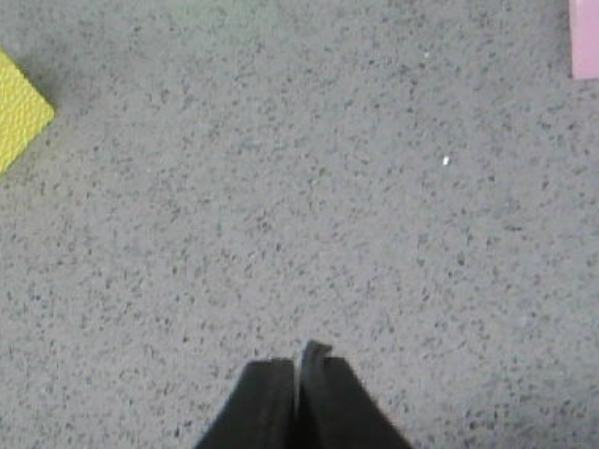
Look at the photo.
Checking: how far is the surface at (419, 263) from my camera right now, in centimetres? Roughly 30.5 cm from the viewpoint.
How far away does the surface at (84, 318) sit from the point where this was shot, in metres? Maybe 0.337 m.
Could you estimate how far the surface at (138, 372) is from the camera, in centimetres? Somewhere near 31.6 cm.
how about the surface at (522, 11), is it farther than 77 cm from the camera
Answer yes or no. No
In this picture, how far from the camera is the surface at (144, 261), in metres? Somewhere near 0.344 m.
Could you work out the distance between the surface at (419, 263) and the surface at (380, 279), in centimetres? About 1.7 cm.
